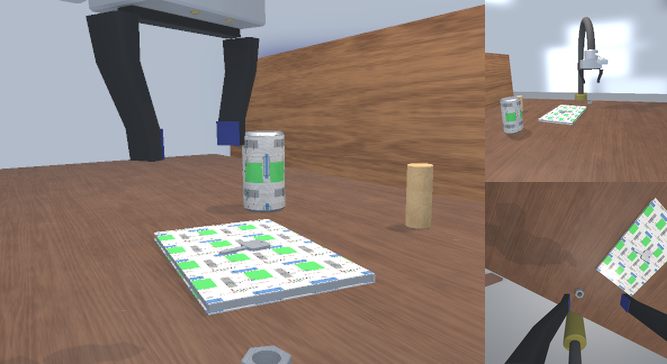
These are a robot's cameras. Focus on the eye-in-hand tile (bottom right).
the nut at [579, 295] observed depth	24.9 centimetres
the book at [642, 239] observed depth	20.9 centimetres
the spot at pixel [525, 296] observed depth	112.6 centimetres
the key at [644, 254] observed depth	21.6 centimetres
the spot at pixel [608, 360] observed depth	149.8 centimetres
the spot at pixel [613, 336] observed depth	135.2 centimetres
